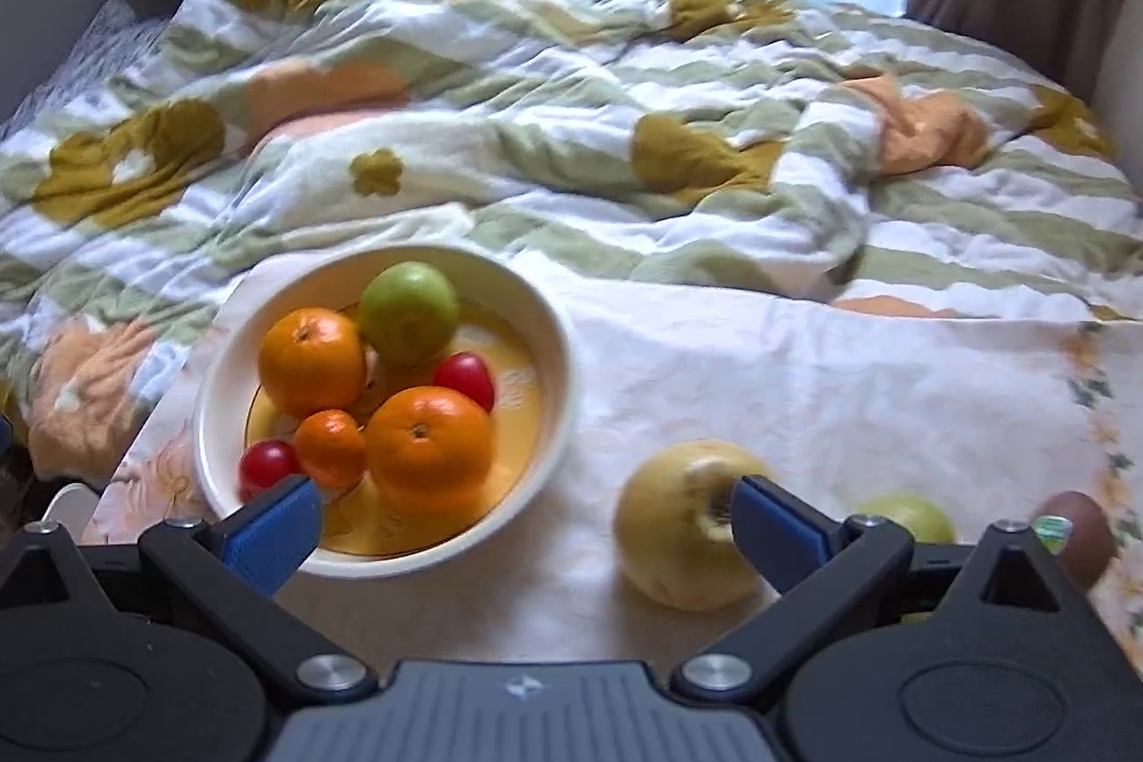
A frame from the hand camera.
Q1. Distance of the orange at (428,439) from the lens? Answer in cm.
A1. About 26.4 cm from the camera.

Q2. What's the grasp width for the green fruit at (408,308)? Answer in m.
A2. 0.050 m, roughly.

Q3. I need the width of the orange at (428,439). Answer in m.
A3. That'd be about 0.053 m.

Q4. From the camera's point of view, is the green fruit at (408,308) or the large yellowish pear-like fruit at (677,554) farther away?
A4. The green fruit, by depth.

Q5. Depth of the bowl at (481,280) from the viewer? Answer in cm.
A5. Roughly 35.7 cm.

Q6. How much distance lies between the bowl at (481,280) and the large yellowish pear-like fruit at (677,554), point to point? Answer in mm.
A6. approx 188 mm

